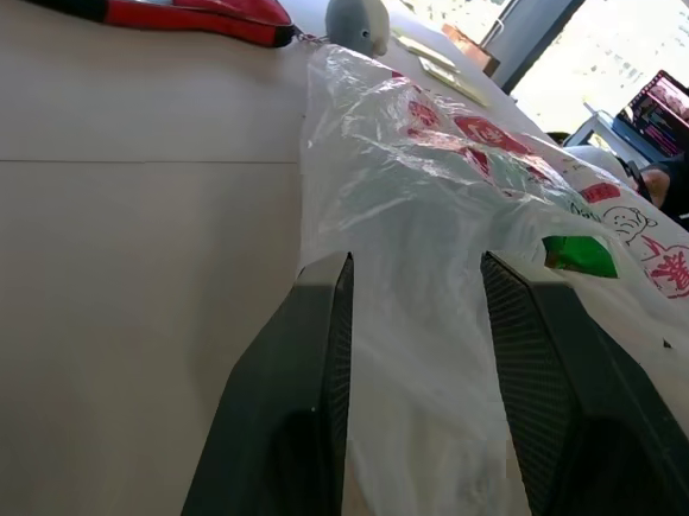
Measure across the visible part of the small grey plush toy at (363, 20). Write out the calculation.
True size ≈ 7.2 cm
Opposite edges: (327, 8), (389, 29)
Apparent size = √((389 − 327)² + (29 − 8)²) = 65 px
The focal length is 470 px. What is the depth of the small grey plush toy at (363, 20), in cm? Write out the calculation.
Distance from the camera = focal length × true size / apparent size = 470 × 7.2 / 65 = 52.1 cm
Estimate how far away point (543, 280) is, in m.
0.08
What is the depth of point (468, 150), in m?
0.24
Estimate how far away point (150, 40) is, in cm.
33.2
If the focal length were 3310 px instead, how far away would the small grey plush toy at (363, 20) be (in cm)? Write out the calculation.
Distance from the camera = focal length × true size / apparent size = 3310 × 7.2 / 65 = 366.6 cm
